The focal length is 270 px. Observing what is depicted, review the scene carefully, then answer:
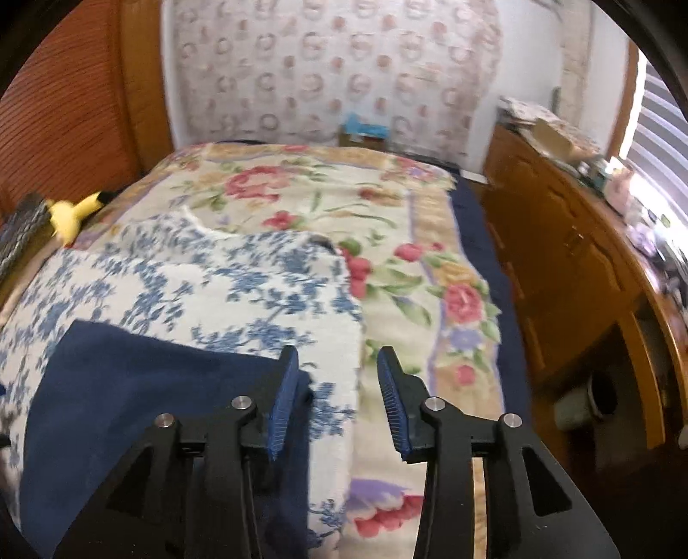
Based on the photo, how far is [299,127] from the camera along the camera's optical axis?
160.1cm

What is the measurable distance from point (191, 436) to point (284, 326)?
0.456 feet

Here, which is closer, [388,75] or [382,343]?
[382,343]

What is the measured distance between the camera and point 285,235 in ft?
1.872

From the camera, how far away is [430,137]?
4.899 feet

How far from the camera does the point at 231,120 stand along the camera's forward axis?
1.579m

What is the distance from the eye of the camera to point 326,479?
129 mm

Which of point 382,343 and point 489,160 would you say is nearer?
point 382,343

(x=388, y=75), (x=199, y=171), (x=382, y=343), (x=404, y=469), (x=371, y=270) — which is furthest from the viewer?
(x=388, y=75)

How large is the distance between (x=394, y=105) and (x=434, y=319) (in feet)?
4.988

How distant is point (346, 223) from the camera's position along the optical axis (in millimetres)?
737

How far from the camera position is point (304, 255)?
0.520 meters

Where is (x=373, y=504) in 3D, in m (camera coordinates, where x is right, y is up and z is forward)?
(0.054, -0.324, 0.289)

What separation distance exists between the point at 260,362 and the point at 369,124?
5.742 ft

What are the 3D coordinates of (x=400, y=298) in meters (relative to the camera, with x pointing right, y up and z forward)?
(0.137, -0.030, 0.562)

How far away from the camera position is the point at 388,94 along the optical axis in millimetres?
1355

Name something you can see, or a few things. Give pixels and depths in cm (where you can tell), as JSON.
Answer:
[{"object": "wooden cabinet", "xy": [572, 267]}, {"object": "rose-patterned blanket", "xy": [327, 207], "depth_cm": 79.5}]

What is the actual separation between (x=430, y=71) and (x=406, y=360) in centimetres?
168.7
